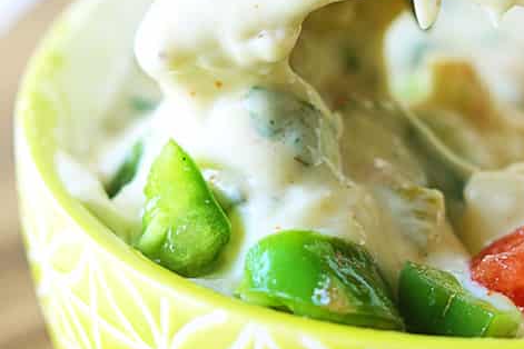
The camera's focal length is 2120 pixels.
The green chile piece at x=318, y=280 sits 24.3 centimeters from the camera.
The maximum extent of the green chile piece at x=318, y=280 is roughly 1.9 centimeters.
